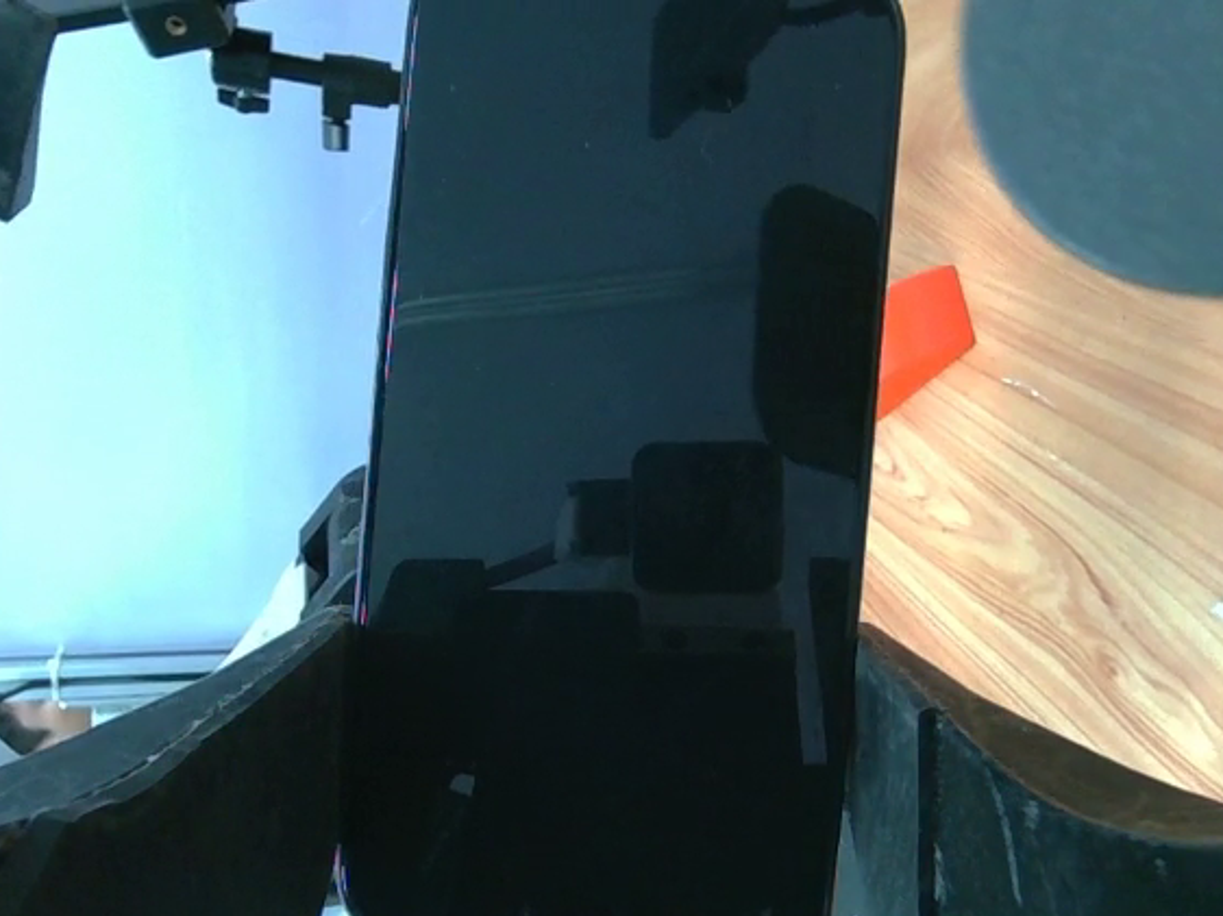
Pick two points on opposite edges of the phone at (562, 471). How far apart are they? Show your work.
Physical size: about 6.9 cm
Endpoints: (373, 455), (868, 498)
Size in pixels = sqrt((868 - 373)^2 + (498 - 455)^2) = 497 px
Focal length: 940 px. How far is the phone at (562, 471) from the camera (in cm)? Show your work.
Depth = focal length * physical size / size in pixels = 940 * 6.9 / 497 = 13.1 cm
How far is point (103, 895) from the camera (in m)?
0.076
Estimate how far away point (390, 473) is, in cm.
13.2
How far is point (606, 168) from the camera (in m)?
0.130
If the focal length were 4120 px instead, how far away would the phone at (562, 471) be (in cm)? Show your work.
Depth = focal length * physical size / size in pixels = 4120 * 6.9 / 497 = 57.2 cm
